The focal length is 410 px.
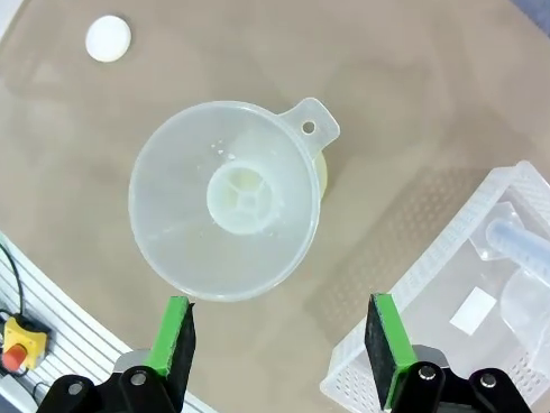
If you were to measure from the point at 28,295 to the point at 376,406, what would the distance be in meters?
0.629

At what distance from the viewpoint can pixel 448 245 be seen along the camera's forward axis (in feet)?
1.164

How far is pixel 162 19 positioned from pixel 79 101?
13.6 cm

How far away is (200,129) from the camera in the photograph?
212 millimetres

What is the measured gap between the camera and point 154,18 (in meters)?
0.398

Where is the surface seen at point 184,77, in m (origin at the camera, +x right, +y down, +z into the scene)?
(-0.094, -0.135, 0.406)

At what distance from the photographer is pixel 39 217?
18.04 inches

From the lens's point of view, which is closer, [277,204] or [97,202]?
[277,204]

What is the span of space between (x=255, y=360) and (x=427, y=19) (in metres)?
0.422

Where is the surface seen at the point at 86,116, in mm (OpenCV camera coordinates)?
(-216, -105, 426)

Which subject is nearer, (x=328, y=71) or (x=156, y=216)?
(x=156, y=216)

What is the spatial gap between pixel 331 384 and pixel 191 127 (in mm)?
296

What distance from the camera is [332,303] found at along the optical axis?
1.409 ft

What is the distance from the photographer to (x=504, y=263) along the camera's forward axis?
39.8cm

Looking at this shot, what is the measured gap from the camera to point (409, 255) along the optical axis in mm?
411

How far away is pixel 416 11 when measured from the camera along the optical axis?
366 millimetres

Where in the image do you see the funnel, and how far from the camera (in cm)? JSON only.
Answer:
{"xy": [227, 201], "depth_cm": 25.1}

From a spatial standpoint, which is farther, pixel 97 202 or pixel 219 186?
pixel 97 202
